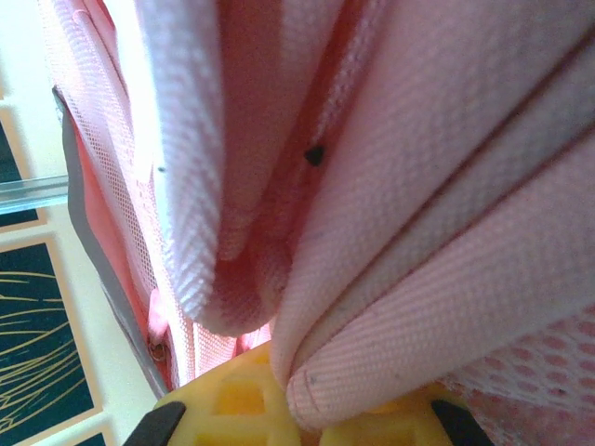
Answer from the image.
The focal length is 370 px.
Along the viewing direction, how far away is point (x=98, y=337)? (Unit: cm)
65.4 centimetres from the camera.
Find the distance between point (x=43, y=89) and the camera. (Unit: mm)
Somewhere near 432 millimetres.
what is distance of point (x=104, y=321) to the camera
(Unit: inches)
It's about 26.2 inches away.
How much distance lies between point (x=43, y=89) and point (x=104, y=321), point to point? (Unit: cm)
About 41.2 centimetres apart.
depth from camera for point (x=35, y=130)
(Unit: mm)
The camera is 508 millimetres from point (x=35, y=130).
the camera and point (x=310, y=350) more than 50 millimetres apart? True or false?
true
